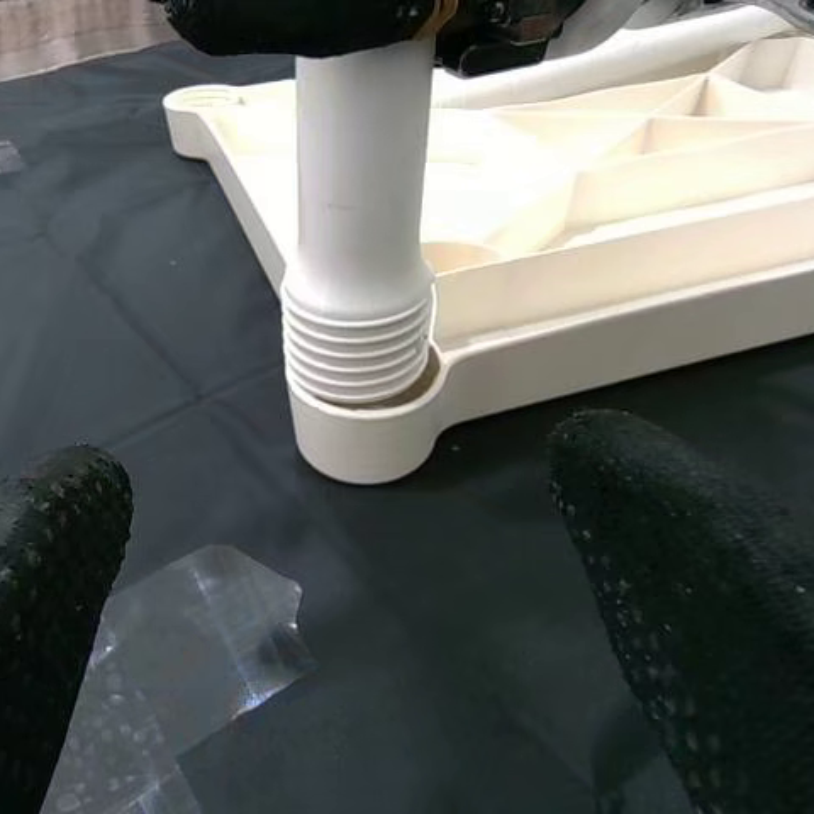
I'm about to grab the white plastic table leg near [356, 297]. How wide is it, in inches?
Answer: 1.4 in
Determine the length of the white plastic table leg near [356, 297]. Answer in inches.
Answer: 4.1 in
